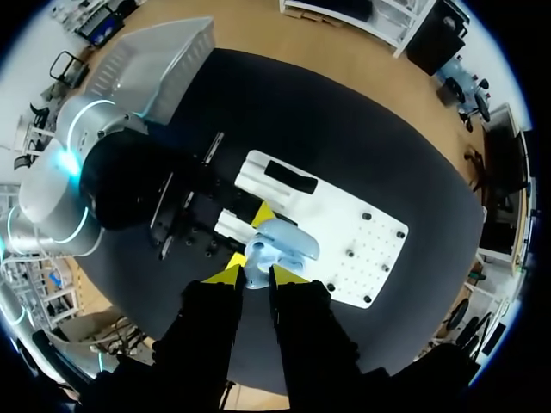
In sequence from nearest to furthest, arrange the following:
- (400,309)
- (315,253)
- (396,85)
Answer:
(315,253) → (400,309) → (396,85)

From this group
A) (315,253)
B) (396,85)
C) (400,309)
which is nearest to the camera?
(315,253)

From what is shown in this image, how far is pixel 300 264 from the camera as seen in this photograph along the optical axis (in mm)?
130

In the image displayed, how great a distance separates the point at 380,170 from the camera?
0.819 feet

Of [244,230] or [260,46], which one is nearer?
[244,230]

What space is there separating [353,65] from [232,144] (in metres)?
1.354

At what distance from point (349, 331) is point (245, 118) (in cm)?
42.5

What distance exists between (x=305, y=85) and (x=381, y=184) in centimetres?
20.8

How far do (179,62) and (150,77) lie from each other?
0.571 feet

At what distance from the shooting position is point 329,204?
25.1 centimetres

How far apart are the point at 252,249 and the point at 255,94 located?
25.1 cm

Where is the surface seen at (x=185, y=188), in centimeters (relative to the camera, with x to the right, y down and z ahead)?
(-6.5, -1.0, 14.1)

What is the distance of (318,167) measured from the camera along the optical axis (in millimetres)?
258

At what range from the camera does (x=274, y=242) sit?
0.414 ft

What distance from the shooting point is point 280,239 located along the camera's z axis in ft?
0.399

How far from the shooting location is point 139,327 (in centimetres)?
28.8

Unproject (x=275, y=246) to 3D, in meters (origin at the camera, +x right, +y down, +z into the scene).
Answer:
(0.009, 0.033, 0.127)

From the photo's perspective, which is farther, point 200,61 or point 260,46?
point 260,46

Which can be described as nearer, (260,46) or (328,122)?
(328,122)

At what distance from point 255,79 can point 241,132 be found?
107 millimetres

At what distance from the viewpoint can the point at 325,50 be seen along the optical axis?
0.971 metres

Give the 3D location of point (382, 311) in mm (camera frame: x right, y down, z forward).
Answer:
(228, 214, 246)

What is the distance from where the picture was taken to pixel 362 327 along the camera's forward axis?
0.818 ft
